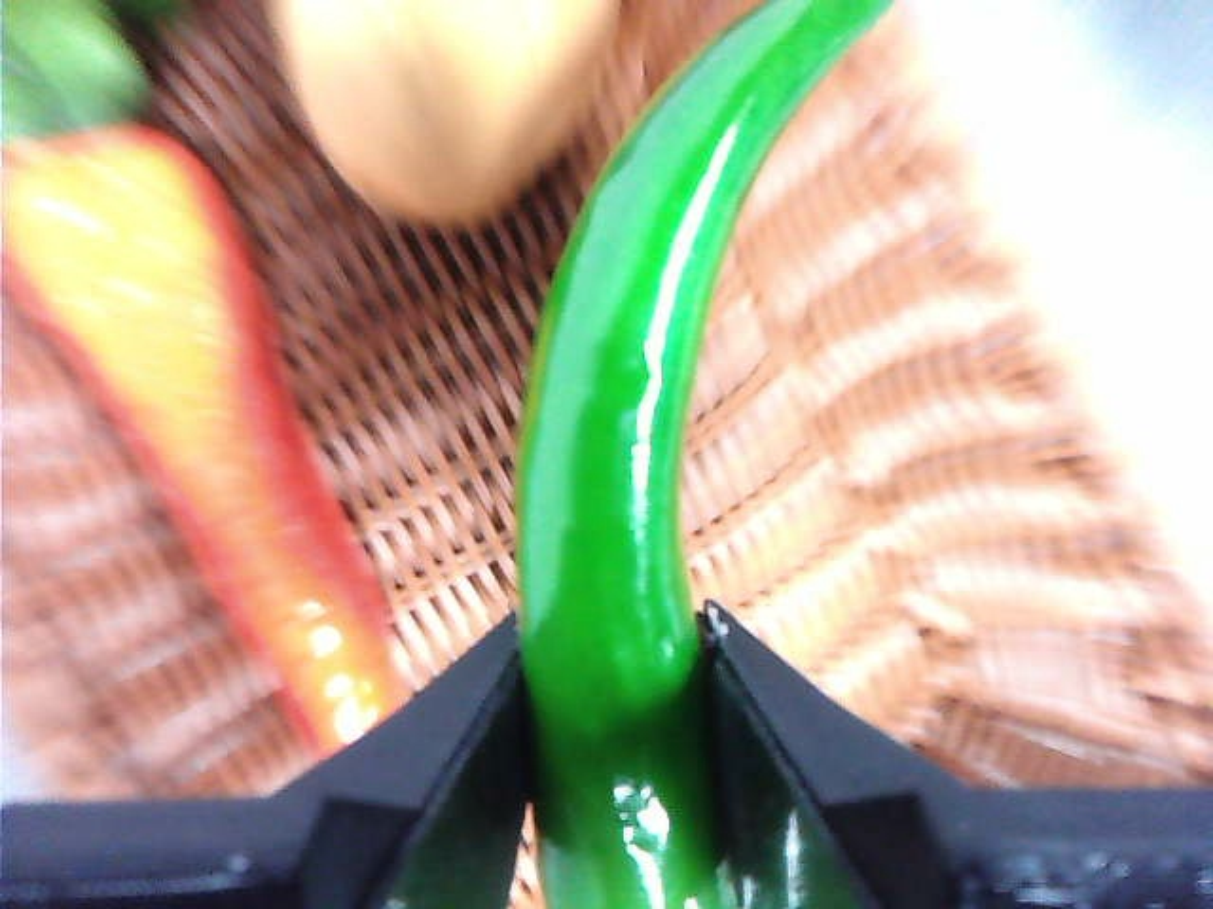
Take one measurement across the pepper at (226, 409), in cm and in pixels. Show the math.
Real size ≈ 11.2 cm
Opposite edges: (44, 138), (385, 644)
Size in pixels = sqrt((385 - 44)^2 + (644 - 138)^2) = 610 px
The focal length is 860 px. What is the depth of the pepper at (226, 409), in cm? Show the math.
Depth = focal length * real size / size in pixels = 860 * 11.2 / 610 = 15.8 cm
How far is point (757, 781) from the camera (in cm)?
9.4
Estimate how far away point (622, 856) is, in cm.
9.6
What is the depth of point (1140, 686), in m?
0.170
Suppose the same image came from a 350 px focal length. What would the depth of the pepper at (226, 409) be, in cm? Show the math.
Depth = focal length * real size / size in pixels = 350 * 11.2 / 610 = 6.4 cm
